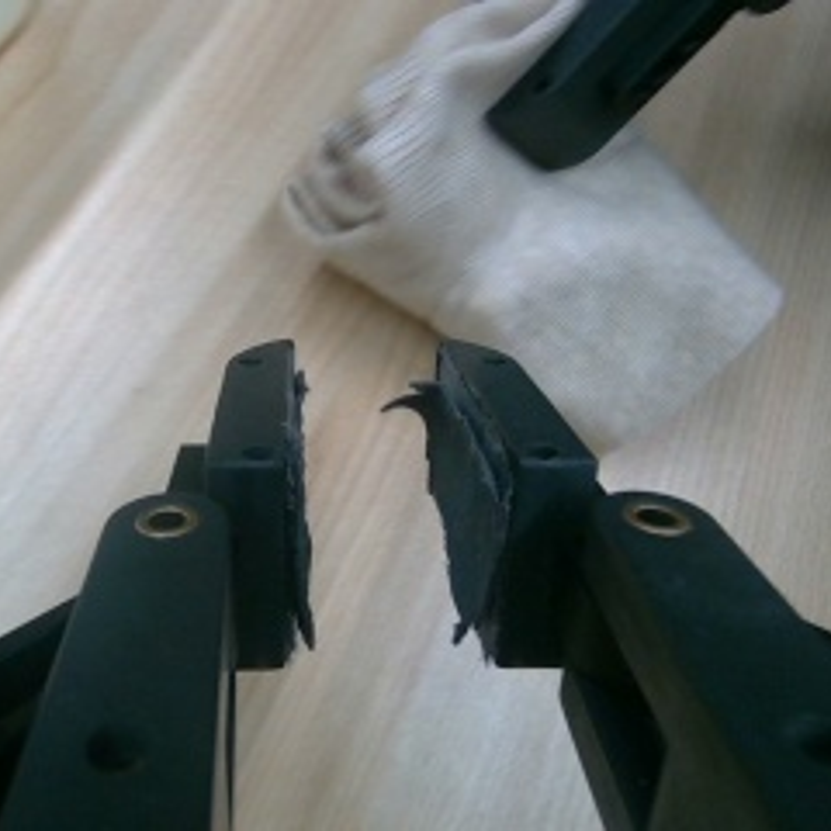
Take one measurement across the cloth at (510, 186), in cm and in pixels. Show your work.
True span ≈ 9.1 cm
Endpoints: (391, 68), (707, 383)
Span in the image = √((707 − 391)² + (383 − 68)²) = 446 px
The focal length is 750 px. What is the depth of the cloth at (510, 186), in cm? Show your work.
Distance from the camera = focal length × true span / span in the image = 750 × 9.1 / 446 = 15.3 cm
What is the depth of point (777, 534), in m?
0.162
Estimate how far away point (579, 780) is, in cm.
14.0
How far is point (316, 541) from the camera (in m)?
0.153
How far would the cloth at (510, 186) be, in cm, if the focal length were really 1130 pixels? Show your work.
Distance from the camera = focal length × true span / span in the image = 1130 × 9.1 / 446 = 23.1 cm
